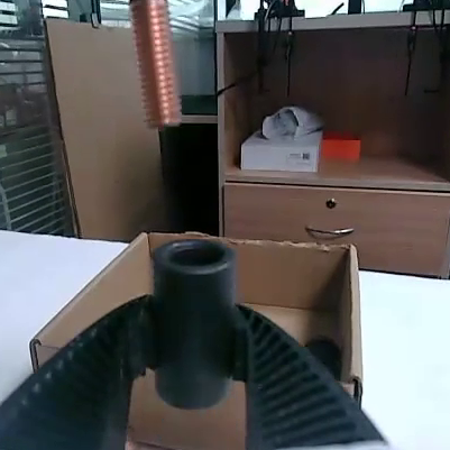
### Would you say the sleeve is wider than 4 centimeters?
Nope

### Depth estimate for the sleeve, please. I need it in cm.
Around 11.3 centimeters

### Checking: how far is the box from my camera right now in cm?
Around 33.1 centimeters

